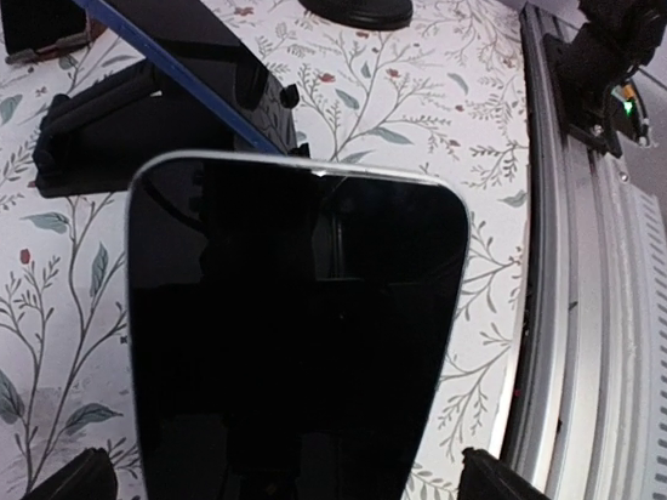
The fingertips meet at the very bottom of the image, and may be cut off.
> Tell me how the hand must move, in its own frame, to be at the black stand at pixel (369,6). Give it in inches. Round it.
3 inches right, then 6 inches up, then 13 inches forward
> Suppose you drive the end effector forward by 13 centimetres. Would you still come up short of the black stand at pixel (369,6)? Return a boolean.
true
